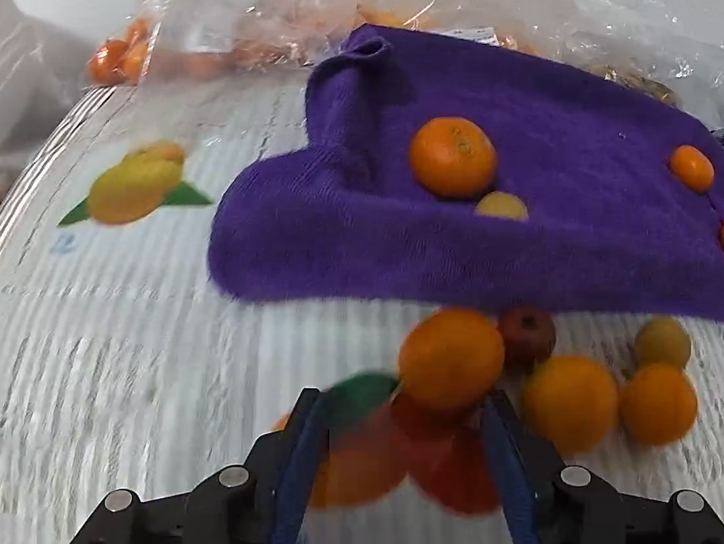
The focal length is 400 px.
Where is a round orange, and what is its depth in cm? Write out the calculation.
Location: (451, 360)
Edges: (398, 358), (504, 362)
Apparent span = √((504 - 398)² + (362 - 358)²) = 106 px
Physical span ≈ 3.3 cm
Distance from the camera = focal length × physical span / apparent span = 400 × 3.3 / 106 = 12.5 cm
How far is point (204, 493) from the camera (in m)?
0.07
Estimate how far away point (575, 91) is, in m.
0.27
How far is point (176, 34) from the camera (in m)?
0.21
